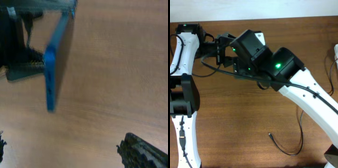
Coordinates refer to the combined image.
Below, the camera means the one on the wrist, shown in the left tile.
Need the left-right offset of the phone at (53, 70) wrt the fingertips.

0.3 inches to the left, approximately.

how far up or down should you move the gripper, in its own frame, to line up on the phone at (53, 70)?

Looks like 1.2 inches up.

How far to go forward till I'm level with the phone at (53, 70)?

Still 1.6 inches.

